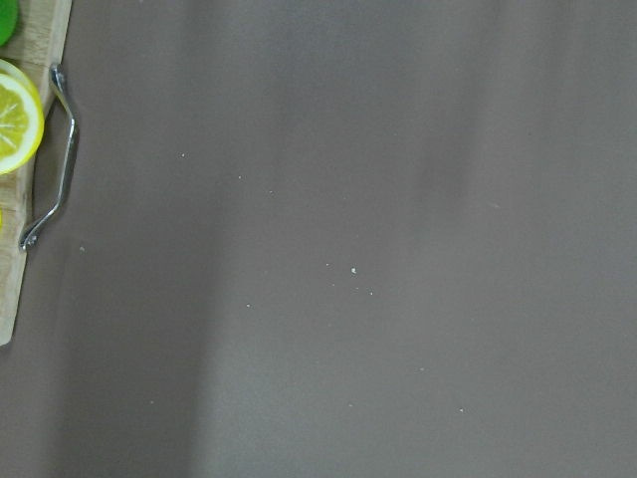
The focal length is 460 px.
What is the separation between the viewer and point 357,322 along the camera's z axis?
12.33 inches

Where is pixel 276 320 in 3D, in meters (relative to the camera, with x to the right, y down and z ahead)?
(-0.029, 0.055, 0.308)

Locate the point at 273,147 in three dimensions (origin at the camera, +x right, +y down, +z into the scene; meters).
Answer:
(-0.031, -0.060, 0.306)

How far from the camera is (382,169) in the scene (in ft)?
1.026

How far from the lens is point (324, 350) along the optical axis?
1.022ft

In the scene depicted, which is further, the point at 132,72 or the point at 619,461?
the point at 619,461

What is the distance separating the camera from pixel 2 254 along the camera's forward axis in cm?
27.8

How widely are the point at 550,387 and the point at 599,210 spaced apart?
13.0 centimetres

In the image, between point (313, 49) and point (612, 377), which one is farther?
point (612, 377)

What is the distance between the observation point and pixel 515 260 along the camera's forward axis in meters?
0.322

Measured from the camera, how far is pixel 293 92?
307mm

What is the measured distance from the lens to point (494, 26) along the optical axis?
317mm

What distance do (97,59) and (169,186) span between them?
0.094 m

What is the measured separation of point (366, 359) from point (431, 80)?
0.196 metres

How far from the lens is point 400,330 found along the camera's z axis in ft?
1.036

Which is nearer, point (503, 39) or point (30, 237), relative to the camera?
point (30, 237)

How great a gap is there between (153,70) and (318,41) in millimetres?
109

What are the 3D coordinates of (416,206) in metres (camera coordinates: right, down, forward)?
(0.066, -0.021, 0.315)

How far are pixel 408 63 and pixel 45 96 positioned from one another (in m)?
0.233

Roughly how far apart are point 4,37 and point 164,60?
0.088 m

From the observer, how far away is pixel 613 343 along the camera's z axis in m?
0.329
